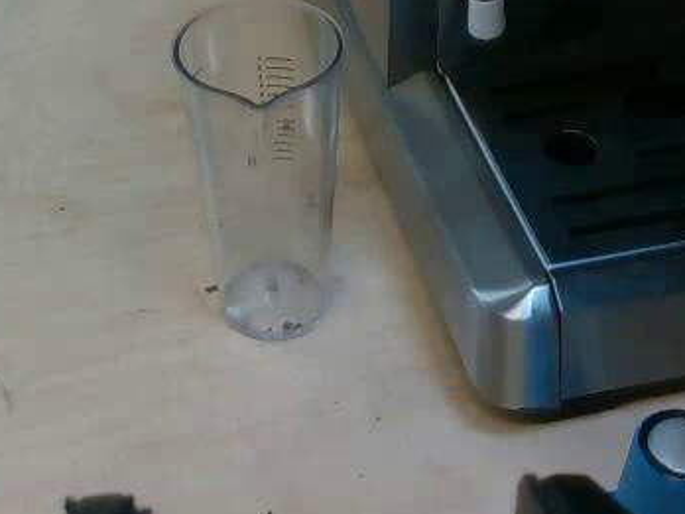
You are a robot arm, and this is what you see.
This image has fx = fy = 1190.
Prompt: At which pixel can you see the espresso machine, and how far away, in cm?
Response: (642, 99), 44.0 centimetres

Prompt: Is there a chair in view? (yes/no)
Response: no

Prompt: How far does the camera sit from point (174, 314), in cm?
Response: 44.2 centimetres

